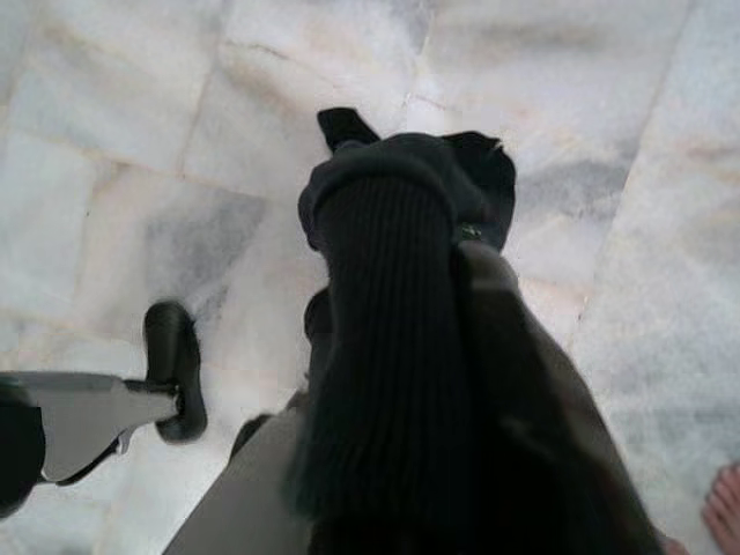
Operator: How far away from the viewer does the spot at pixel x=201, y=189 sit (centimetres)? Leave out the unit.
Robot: 64.3
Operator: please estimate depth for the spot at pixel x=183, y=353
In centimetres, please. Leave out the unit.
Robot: 61.1
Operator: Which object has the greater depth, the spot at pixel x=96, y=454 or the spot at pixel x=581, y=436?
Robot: spot at pixel x=96, y=454
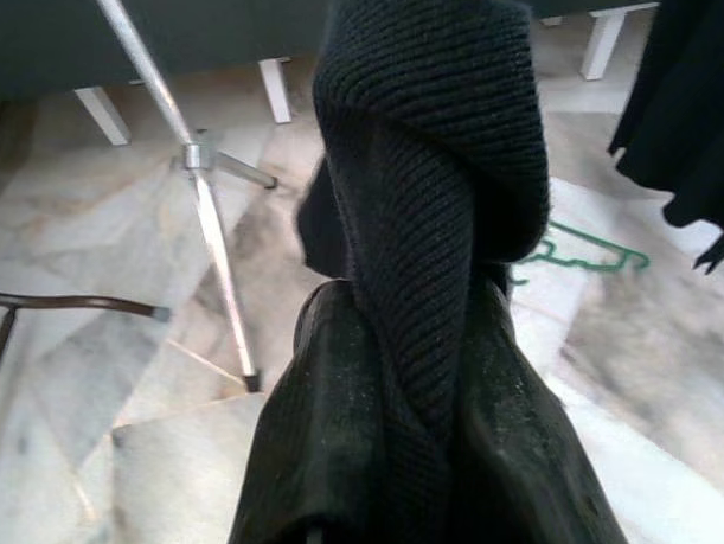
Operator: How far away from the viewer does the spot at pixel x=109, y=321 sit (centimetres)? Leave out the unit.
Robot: 86.0
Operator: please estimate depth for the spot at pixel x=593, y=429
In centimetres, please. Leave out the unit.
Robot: 69.0
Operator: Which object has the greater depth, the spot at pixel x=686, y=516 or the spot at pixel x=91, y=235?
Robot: spot at pixel x=91, y=235
